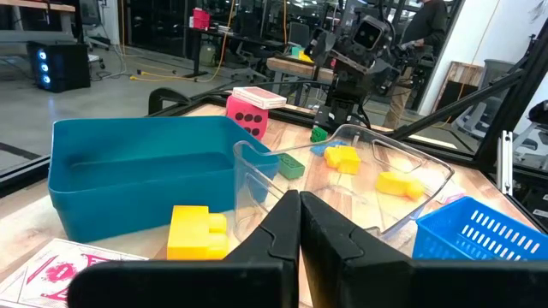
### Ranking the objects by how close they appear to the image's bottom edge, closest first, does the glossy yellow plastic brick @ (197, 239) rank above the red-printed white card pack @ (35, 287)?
no

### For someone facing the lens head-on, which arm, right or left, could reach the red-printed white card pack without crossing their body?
right

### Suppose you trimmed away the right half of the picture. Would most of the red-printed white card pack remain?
yes

